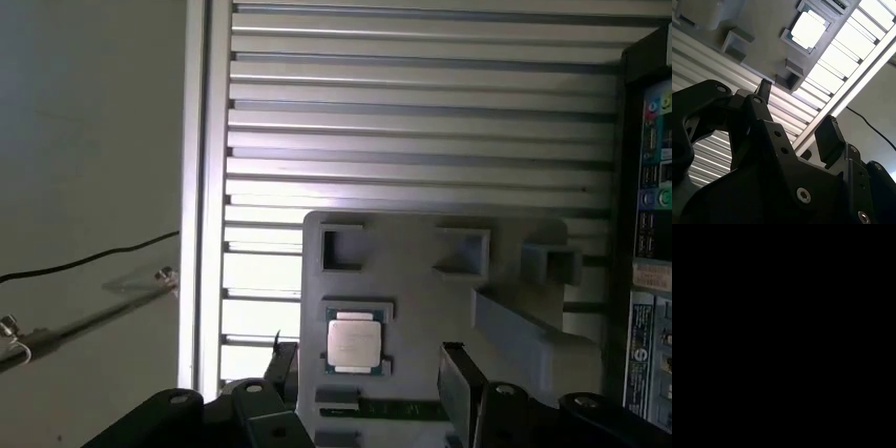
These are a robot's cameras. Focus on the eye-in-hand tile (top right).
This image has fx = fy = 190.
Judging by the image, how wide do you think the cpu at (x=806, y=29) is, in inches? 1.7 inches
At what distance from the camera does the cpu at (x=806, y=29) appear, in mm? 276 millimeters
